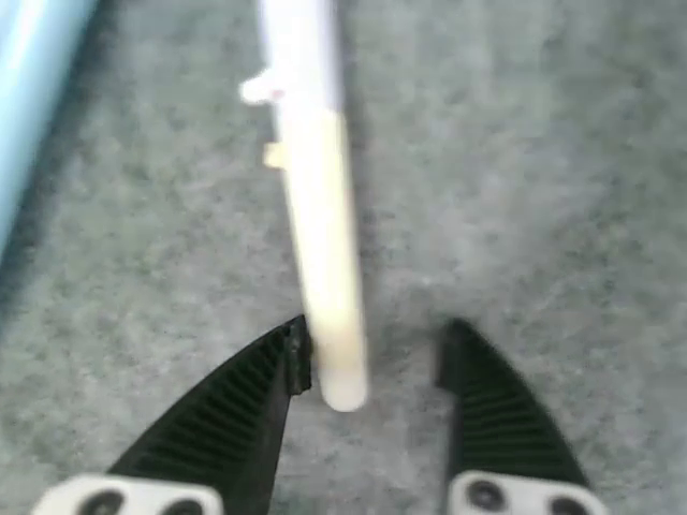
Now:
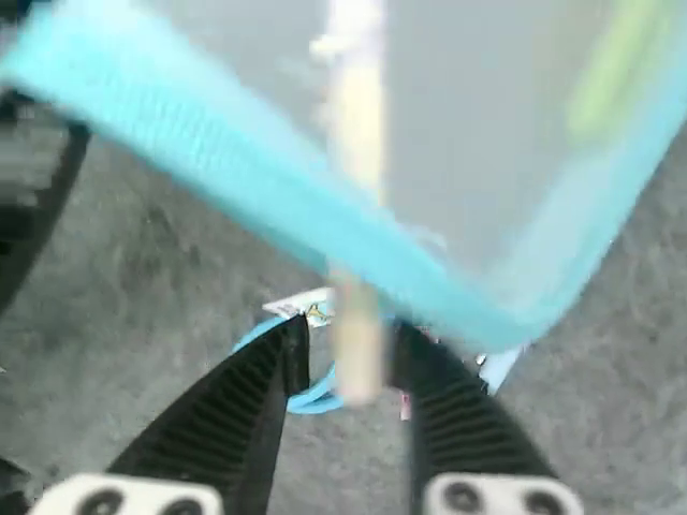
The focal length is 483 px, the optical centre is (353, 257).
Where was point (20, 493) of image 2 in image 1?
out of view
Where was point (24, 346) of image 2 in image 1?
out of view
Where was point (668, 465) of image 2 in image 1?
[392, 451]
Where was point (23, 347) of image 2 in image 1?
out of view
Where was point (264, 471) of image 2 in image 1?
on the gripper
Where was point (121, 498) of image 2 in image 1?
on the gripper
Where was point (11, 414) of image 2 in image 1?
out of view
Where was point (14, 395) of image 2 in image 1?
out of view
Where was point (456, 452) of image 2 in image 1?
on the gripper
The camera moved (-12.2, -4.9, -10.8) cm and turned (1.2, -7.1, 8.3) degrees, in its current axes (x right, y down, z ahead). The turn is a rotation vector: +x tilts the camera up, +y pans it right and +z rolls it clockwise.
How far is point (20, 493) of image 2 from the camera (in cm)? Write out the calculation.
Match in image 1: out of view, so can't triangulate
Depth by eye ≈ 23.9 cm
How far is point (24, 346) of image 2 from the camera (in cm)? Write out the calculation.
Match in image 1: out of view, so can't triangulate
Depth by eye ≈ 21.1 cm
